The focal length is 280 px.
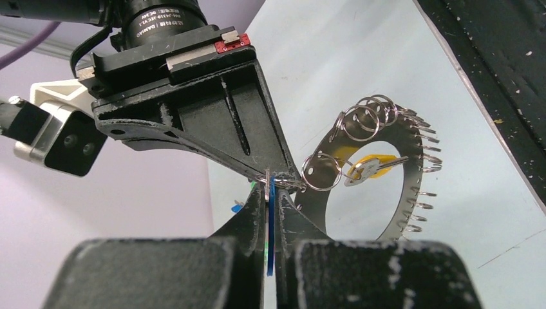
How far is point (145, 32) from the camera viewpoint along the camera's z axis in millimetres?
169

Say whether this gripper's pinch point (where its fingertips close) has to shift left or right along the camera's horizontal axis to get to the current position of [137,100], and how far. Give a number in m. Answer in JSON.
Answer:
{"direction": "left", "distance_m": 0.077}

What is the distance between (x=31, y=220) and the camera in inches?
23.26

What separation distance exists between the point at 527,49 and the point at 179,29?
330 millimetres

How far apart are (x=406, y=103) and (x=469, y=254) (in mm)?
196

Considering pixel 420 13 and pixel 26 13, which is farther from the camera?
pixel 420 13

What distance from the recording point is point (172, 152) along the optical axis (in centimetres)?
85.5

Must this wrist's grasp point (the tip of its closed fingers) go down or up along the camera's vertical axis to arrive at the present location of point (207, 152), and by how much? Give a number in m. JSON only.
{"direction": "up", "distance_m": 0.021}

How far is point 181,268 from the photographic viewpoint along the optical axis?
32 millimetres

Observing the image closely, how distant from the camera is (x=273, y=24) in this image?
671 mm

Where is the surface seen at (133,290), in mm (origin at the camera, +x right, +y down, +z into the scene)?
(-16, 15, 31)

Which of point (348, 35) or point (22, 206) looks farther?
point (22, 206)

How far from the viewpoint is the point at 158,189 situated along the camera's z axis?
77.7 centimetres

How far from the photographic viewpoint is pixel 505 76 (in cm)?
28.7

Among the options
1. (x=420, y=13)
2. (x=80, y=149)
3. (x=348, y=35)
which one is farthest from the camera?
(x=348, y=35)

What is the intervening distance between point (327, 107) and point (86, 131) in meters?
0.39

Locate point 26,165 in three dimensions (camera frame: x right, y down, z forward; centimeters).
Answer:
(-57.2, 2.5, 63.0)

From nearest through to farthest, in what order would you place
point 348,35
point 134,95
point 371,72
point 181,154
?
point 134,95
point 371,72
point 348,35
point 181,154

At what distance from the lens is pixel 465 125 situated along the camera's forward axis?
1.021ft

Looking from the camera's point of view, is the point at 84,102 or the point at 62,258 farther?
the point at 62,258

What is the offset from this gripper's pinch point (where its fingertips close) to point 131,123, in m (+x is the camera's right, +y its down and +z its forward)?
(-0.079, -0.037, 0.007)

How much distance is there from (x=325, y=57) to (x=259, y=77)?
385mm

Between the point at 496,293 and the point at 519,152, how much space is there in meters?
0.14

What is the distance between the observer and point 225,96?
6.57 inches

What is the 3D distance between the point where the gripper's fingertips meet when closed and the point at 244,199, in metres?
0.55

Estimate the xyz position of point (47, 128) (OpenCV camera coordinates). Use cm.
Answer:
(-13.8, -1.6, 16.7)

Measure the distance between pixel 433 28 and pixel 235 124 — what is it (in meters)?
0.33
